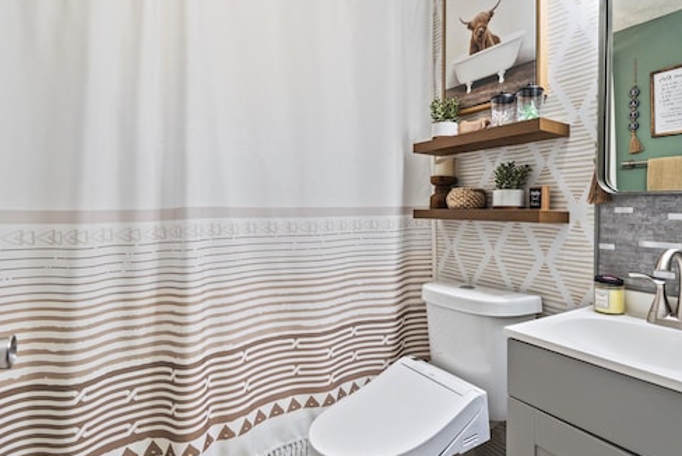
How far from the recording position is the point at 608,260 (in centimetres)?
113

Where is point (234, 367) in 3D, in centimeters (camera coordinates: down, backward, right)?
(45, -140, -34)

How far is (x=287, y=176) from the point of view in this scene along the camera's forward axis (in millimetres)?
1482

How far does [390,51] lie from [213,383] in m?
1.40

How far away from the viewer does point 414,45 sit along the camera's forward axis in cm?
175

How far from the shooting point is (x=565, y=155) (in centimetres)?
125

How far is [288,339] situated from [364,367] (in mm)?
353

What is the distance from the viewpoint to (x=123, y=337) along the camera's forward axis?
1.26m

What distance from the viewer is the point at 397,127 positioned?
170 centimetres

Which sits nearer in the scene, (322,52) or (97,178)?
(97,178)

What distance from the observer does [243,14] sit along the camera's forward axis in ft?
4.57

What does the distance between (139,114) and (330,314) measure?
91cm

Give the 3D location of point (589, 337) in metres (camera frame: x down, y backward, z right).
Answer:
(0.29, -1.04, 0.66)

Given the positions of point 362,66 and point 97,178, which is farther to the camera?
point 362,66

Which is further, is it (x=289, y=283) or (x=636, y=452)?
(x=289, y=283)

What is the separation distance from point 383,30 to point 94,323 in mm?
1439

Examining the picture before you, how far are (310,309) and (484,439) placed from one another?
715 mm

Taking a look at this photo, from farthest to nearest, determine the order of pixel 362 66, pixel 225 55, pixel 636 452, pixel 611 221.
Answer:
pixel 362 66 > pixel 225 55 > pixel 611 221 > pixel 636 452

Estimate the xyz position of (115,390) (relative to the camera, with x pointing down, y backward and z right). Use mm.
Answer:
(457, -1251, -629)

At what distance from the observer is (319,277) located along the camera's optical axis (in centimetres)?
155

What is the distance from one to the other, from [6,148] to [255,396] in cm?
100

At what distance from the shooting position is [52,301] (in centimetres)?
118

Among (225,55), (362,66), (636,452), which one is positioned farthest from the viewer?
(362,66)
